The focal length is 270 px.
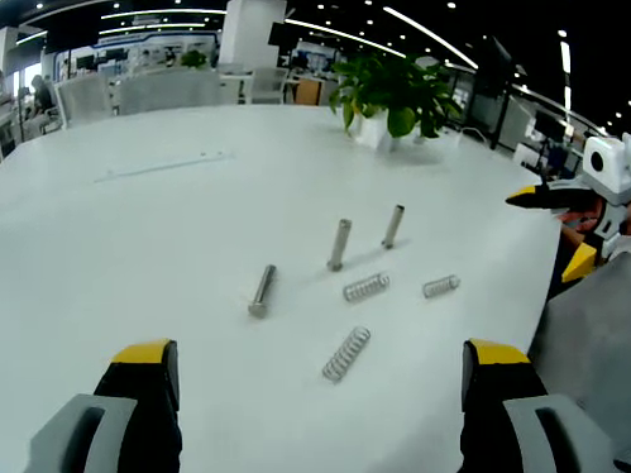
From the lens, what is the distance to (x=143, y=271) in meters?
0.233

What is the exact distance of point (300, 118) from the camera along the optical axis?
92.0 centimetres

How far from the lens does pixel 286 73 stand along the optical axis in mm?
2902

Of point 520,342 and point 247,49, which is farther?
point 247,49

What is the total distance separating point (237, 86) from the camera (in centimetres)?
268.4

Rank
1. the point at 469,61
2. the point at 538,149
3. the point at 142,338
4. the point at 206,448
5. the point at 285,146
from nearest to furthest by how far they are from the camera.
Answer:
the point at 206,448 → the point at 142,338 → the point at 285,146 → the point at 538,149 → the point at 469,61

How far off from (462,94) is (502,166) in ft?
16.730

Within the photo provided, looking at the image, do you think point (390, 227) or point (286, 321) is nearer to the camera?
point (286, 321)

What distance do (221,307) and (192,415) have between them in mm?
101

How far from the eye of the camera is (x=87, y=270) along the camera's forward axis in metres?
0.211

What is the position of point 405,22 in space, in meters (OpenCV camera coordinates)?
(1.869, -4.411, 3.980)

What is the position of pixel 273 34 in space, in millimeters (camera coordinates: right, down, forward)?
(-586, -2837, 2960)

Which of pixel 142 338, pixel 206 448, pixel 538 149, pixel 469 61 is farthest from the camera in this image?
pixel 469 61

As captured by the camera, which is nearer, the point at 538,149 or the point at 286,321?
the point at 286,321

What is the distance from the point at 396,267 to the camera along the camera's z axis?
307mm

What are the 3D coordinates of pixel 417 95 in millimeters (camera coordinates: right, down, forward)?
(254, -347, 562)

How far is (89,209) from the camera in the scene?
11.51 inches

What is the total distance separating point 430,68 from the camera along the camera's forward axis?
556 millimetres

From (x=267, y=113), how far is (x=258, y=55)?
4498mm

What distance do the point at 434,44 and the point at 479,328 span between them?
641.7cm

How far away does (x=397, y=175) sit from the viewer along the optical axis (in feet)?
1.875

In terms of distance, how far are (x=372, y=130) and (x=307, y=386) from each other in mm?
680

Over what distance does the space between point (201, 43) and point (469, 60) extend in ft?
19.227
